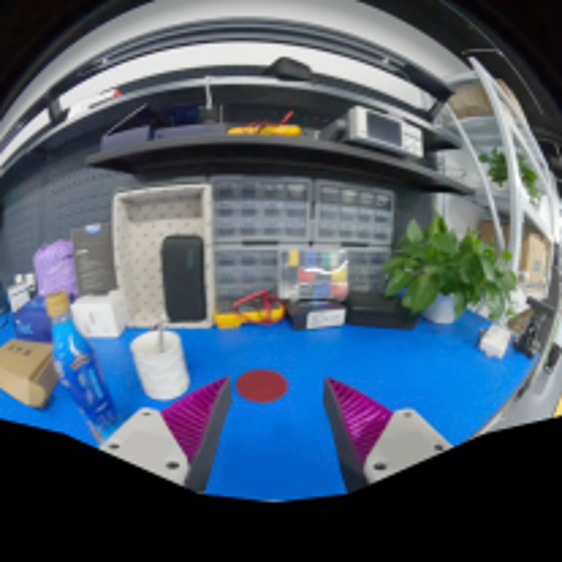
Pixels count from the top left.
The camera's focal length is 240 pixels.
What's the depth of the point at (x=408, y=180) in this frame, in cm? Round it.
70 centimeters
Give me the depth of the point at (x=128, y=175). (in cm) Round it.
64 centimeters
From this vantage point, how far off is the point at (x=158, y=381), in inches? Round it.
12 inches
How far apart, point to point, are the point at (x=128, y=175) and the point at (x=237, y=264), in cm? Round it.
53 centimeters
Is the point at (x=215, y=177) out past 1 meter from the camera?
no
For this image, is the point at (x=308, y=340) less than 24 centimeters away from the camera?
no
